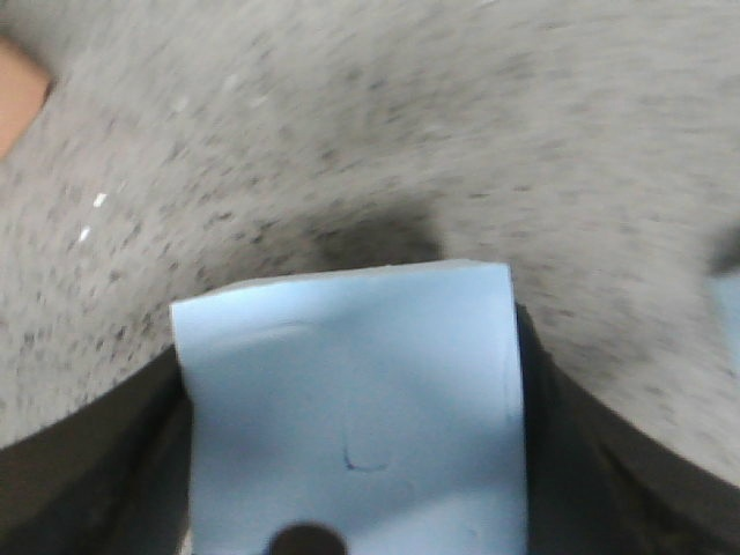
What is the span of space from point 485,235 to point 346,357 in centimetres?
9.0

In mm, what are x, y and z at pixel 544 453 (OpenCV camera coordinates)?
(29, 34, 95)

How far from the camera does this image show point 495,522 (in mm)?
96

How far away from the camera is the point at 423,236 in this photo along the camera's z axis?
0.173 metres

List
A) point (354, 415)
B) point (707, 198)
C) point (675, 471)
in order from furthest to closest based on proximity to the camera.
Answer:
point (707, 198)
point (354, 415)
point (675, 471)

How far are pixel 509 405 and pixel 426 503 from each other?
0.021m

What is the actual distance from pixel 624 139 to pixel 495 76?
0.142 ft

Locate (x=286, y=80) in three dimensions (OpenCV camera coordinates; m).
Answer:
(-0.026, -0.053, 0.175)

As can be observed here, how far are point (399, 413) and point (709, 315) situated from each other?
0.404ft

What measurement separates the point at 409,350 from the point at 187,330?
3.7 cm

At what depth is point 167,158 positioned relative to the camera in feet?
0.574

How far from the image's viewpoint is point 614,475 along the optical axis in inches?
3.01

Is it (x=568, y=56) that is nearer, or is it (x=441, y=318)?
(x=441, y=318)

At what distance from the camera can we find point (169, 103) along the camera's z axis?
17.5cm

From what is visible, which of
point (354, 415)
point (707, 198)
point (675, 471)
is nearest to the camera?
point (675, 471)

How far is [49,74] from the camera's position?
17.5cm

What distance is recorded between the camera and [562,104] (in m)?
0.173

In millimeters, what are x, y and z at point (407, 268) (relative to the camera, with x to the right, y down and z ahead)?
(7, 3, 105)

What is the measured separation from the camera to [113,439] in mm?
75

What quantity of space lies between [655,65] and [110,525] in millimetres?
180

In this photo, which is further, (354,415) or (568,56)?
(568,56)

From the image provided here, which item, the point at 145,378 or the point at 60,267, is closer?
the point at 145,378

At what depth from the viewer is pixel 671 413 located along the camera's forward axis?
171 mm
